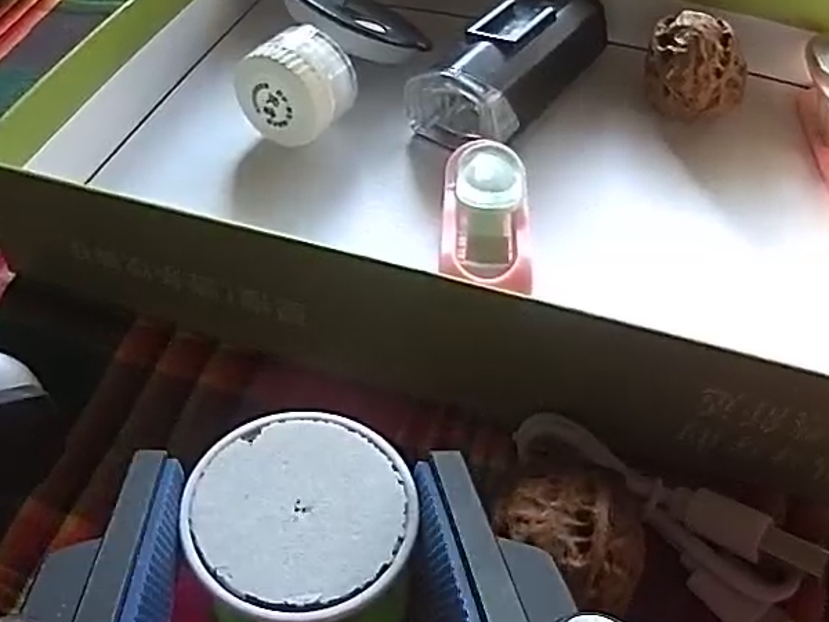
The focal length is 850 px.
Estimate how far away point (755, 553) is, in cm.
11.8
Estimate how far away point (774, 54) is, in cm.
21.7
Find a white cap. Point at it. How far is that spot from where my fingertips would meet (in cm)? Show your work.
Where the fingertips would meet: at (296, 497), depth ≈ 12.9 cm
White cap: at (296, 83), depth ≈ 20.2 cm
Forward = object depth − fingertip depth = 20.2 − 12.9 = 7.3 cm
Right of the fingertips ≈ 0.1 cm
Down from the fingertips ≈ -8.0 cm
Distance = √(forward² + right² + down²) = √(7.3² + 0.1² + (-8.0)²) = 10.8 cm
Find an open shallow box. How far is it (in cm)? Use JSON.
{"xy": [75, 221], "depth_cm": 16.9}
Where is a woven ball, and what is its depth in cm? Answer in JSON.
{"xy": [572, 535], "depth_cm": 11.6}
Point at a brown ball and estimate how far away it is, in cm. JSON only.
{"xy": [697, 62], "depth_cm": 19.6}
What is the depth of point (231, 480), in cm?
12.0
